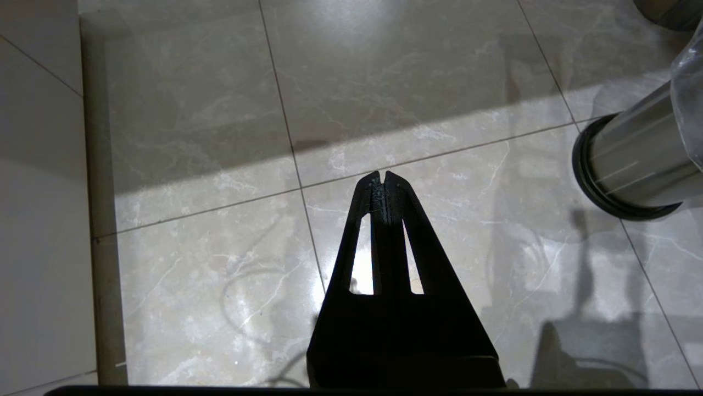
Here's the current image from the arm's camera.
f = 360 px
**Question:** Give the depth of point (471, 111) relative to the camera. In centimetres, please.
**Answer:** It's about 79.8 centimetres away.

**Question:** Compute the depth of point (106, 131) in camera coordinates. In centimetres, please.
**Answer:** 77.7 centimetres.

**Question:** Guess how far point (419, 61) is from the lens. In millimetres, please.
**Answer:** I'd say 838 millimetres.

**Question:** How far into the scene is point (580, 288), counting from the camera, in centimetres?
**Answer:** I'd estimate 68.5 centimetres.

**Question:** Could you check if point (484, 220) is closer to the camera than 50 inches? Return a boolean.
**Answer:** true

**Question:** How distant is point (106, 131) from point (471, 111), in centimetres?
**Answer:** That's roughly 80.2 centimetres.

